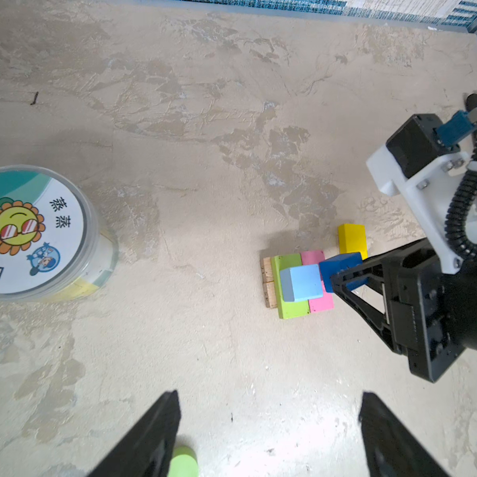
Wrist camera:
Query: Relative to the TCP, is the tin at pixel (15, 231) off to the right?
a. Yes b. No
Result: b
Query: Forward gap along the gripper's axis between gripper tips and the tin at pixel (15, 231)?
a. 5.6 in b. 3.6 in
Result: b
Query: From the gripper's perspective, how far above or below its aim is the tin at pixel (15, 231)?
Result: Up by 0.4 in.
